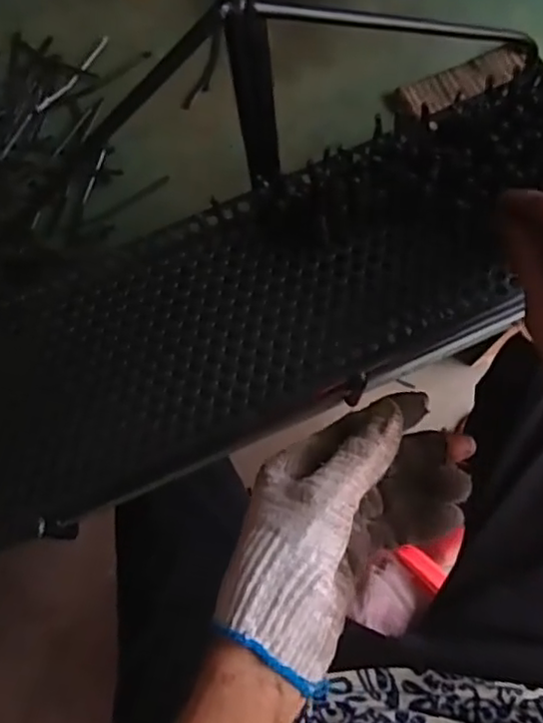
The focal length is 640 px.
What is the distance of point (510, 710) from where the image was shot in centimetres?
43.2

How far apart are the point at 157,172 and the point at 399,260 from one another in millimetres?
233

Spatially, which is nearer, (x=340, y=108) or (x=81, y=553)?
(x=340, y=108)

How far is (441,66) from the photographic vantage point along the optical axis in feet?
1.713

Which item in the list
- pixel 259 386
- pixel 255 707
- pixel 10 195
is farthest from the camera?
pixel 10 195

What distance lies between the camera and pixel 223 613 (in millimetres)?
287

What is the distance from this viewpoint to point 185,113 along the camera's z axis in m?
0.527

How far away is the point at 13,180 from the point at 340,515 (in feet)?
1.276

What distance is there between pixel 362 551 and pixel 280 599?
0.265 feet

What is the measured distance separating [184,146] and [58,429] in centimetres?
26.5

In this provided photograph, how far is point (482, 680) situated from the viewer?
1.466ft

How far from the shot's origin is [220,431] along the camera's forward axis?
37.4 cm

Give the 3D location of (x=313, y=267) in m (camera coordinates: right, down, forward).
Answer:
(0.027, -0.060, 0.397)

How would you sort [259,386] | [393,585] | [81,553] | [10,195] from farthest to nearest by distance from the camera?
[81,553] → [393,585] → [10,195] → [259,386]

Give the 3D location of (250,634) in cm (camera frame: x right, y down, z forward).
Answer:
(-0.9, 11.3, 27.9)

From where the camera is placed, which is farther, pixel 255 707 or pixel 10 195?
pixel 10 195

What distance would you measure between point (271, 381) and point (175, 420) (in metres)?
0.060

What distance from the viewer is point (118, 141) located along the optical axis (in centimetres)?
51.9

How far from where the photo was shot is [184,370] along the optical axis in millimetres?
383

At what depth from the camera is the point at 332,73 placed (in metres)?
0.521

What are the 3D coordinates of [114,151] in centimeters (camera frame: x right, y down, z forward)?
(-13.2, -17.7, 51.7)

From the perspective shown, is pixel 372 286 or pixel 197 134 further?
pixel 197 134

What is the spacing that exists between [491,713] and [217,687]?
0.236 meters
